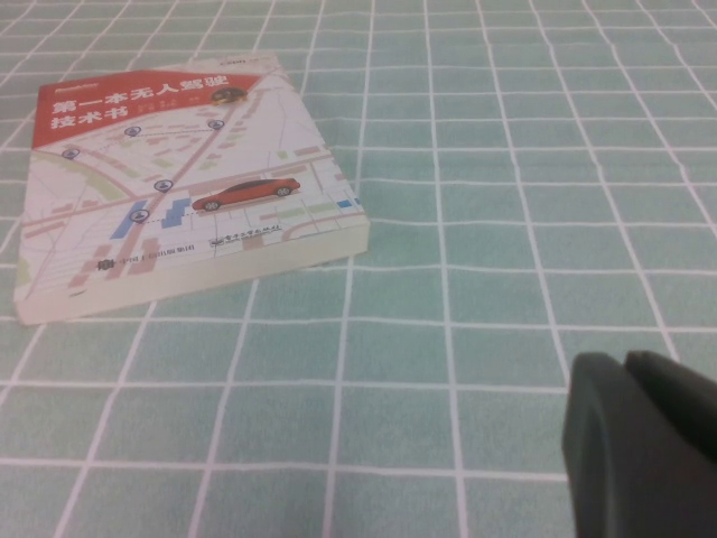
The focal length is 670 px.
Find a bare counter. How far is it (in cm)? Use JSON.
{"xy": [504, 281], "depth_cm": 34.8}
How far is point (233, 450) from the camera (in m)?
0.275
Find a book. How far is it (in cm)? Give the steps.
Position in the image: (180, 181)
Opposite edges: (24, 210), (324, 143)
Size in the image = √((324 − 24)² + (210 − 143)²) = 307 px
Real size ≈ 18.2 cm
Distance from the camera = focal length × real size ÷ size in the image = 670 × 18.2 ÷ 307 = 39.7 cm
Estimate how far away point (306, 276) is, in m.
0.358
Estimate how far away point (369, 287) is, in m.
0.348
